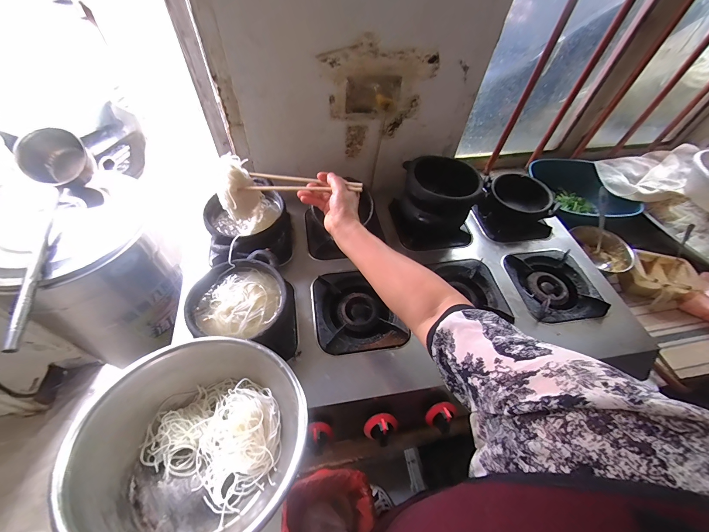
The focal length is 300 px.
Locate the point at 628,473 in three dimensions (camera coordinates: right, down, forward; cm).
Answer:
(15.5, 11.7, 16.9)

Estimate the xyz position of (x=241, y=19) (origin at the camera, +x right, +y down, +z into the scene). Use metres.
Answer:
(-0.197, -0.429, 0.521)

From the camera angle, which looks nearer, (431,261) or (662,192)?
(431,261)

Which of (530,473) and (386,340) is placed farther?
(386,340)

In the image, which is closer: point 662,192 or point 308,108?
point 308,108

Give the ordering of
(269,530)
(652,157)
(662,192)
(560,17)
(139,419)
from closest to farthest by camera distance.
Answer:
1. (139,419)
2. (560,17)
3. (662,192)
4. (652,157)
5. (269,530)

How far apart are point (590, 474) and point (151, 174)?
2.852 meters

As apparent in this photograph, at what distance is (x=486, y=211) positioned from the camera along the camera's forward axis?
824mm

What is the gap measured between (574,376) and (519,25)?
0.839m

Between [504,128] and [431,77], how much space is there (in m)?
0.370

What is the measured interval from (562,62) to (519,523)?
103.7 cm

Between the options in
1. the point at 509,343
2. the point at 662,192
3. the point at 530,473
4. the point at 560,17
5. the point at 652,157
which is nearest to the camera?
the point at 530,473

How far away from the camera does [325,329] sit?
575 millimetres

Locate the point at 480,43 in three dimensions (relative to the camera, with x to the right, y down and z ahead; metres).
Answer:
(0.277, -0.488, 0.655)

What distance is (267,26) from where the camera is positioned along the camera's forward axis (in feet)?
1.774

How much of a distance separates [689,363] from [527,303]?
1.378ft

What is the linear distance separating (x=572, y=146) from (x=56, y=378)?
2193mm

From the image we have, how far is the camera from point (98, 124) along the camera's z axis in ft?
6.574

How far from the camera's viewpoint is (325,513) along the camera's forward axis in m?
0.987

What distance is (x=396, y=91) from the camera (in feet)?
2.185

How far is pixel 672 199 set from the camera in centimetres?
82.4

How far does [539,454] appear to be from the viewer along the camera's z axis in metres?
0.205

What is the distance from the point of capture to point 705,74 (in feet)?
3.270
